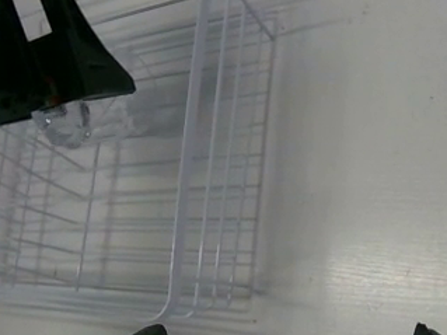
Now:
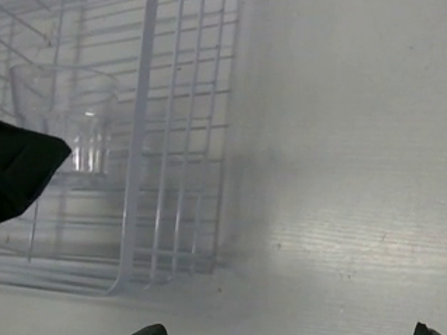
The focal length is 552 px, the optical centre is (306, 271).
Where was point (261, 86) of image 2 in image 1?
[293, 130]
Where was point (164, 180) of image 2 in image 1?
[203, 216]
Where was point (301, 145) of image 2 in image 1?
[331, 184]
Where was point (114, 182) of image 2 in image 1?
[158, 217]
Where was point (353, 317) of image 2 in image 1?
out of view
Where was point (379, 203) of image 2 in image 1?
[403, 239]
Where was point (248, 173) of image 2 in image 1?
[281, 210]
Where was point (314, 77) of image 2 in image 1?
[342, 123]
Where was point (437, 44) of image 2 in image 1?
out of view
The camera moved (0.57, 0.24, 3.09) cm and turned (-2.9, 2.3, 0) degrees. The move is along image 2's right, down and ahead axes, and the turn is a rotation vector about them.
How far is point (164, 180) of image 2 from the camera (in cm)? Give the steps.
In image 1: (203, 216)
Lens distortion: small
Corrected for the turn = (203, 216) rotated by (2.9, -2.3, 0) degrees = (179, 187)
Disparity in x = 179 - 164 = 15 px
Pixels from centre = 179 - 306 = -127 px
Depth = (focal length * move right - pixels from centre * move ahead) / disparity = (552 * 0.57 - (-127) * 3.09) / 15 = (314.64 - (-392.43)) / 15 = 707.07 / 15 = 47.1 cm
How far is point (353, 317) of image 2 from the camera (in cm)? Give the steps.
In image 1: out of view, so can't triangulate
Depth by eye ~ 39.7 cm
